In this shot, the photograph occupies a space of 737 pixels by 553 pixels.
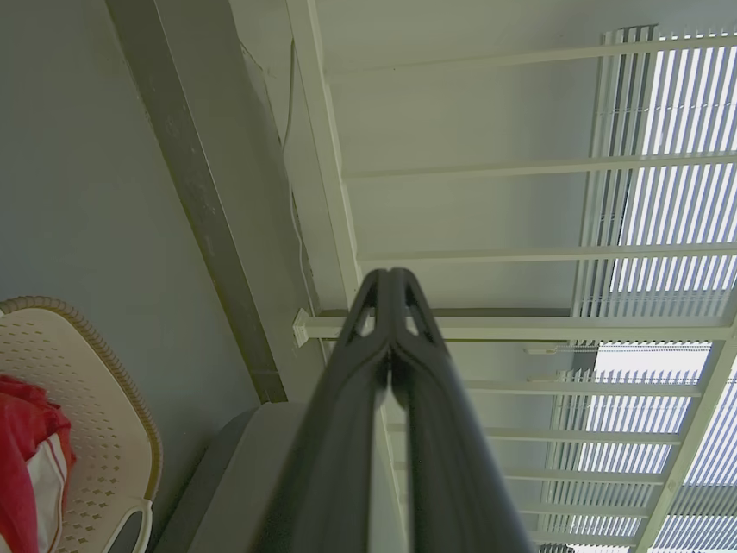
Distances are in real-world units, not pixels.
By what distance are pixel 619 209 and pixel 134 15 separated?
0.95m

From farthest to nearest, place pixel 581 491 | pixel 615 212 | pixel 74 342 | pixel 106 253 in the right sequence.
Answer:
pixel 581 491 > pixel 615 212 > pixel 106 253 > pixel 74 342

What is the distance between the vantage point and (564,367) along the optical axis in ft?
3.60

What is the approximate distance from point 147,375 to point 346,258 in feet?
1.44

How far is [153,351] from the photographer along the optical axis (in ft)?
2.24

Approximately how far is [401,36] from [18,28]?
0.61m

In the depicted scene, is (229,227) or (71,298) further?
(229,227)

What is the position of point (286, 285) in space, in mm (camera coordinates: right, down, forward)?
(-201, 20, 1034)

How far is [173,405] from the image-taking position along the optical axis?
72.9cm

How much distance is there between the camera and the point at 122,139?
618mm

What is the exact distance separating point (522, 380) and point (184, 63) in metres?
1.07

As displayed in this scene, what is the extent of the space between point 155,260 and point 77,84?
0.28 m

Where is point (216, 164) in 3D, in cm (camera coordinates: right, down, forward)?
(-26.8, -19.9, 73.6)

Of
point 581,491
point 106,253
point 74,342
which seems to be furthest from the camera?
point 581,491

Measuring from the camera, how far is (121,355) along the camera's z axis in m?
0.62

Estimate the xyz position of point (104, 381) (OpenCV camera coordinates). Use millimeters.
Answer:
(-277, 111, 443)

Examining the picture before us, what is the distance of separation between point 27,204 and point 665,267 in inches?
45.17

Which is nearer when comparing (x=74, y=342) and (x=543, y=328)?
(x=74, y=342)

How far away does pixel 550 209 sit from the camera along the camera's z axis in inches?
37.28

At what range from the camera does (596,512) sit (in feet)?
4.15

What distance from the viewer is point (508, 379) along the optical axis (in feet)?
3.84

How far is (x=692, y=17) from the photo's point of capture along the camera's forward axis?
0.69 meters

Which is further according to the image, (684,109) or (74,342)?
(684,109)
